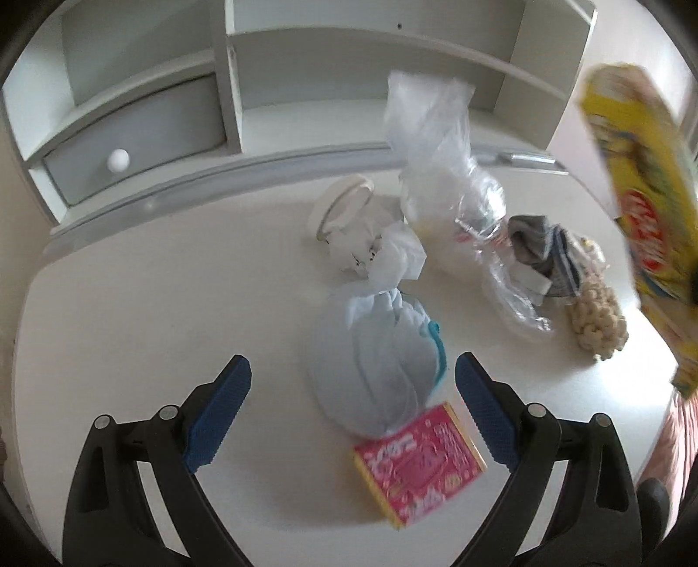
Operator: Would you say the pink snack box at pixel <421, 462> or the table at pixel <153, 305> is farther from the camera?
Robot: table
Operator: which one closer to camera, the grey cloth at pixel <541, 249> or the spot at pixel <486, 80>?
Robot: grey cloth at pixel <541, 249>
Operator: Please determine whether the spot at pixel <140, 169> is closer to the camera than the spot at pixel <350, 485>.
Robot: No
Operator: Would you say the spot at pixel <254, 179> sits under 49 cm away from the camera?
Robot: Yes
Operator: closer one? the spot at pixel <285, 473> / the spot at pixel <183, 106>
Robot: spot at pixel <285, 473>
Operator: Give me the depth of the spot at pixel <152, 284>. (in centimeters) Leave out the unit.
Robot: 14.2
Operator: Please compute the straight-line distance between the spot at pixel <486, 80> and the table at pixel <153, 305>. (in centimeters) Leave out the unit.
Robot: 58.2
